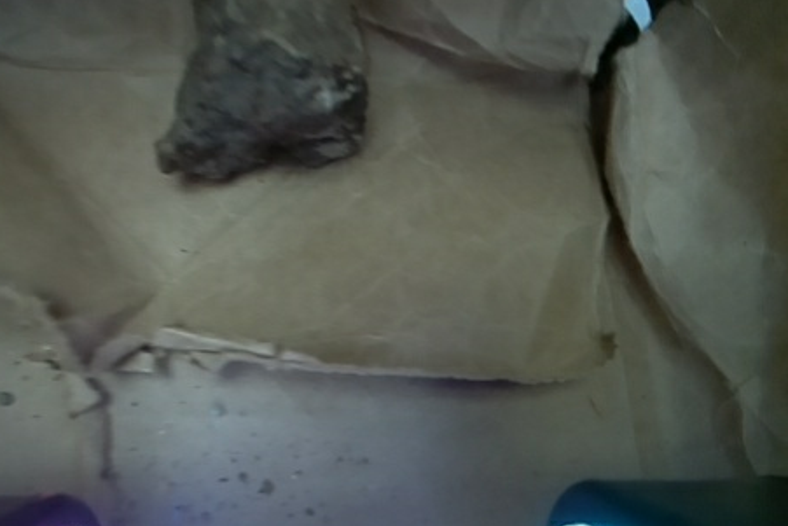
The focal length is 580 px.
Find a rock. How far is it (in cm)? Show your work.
Location: (273, 89)
Endpoints: (198, 34), (363, 63)
Span in the image = sqrt((363 - 198)**2 + (63 - 34)**2) = 168 px
Actual span ~ 2.4 cm
Depth = focal length * actual span / span in the image = 580 * 2.4 / 168 = 8.3 cm
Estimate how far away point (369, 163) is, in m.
0.104
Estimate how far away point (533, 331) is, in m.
0.093
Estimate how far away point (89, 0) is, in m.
0.096
